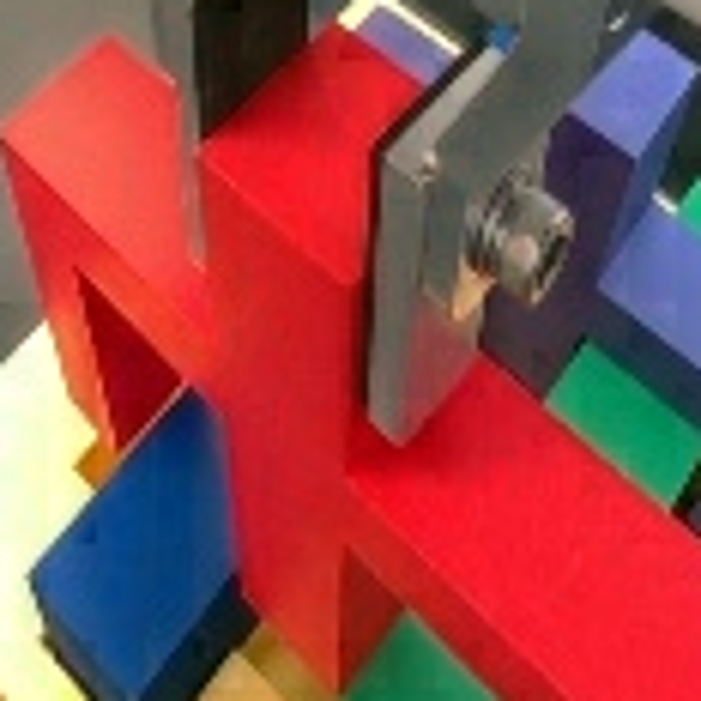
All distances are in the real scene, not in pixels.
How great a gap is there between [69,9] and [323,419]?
0.32 m

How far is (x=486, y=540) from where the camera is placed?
0.500 ft

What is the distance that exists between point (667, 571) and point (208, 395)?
0.09 m

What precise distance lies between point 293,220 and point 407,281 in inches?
0.83

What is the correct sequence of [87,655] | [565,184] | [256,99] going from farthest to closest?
[565,184] → [87,655] → [256,99]

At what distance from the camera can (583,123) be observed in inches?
9.03

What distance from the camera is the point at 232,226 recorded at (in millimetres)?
147

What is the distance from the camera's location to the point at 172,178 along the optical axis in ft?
0.62

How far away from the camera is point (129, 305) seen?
0.19 m

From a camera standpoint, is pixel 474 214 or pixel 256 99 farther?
pixel 256 99

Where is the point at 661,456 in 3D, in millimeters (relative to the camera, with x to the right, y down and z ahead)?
(78, 20, 244)

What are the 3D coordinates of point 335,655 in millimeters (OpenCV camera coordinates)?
(-3, 49, 198)

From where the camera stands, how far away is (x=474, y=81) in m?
0.12

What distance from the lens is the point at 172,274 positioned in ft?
0.59

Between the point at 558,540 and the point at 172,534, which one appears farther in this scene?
the point at 172,534

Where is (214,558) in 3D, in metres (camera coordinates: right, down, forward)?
(-0.032, 0.037, 0.220)

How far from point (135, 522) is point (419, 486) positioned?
0.09 metres

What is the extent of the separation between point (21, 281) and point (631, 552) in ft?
0.88

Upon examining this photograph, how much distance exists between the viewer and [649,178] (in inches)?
9.61

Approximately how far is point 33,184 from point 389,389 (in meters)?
0.10

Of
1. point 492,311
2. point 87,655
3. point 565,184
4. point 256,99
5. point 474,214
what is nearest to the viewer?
point 474,214

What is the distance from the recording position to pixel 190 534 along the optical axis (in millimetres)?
222

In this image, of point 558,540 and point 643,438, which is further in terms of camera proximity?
point 643,438
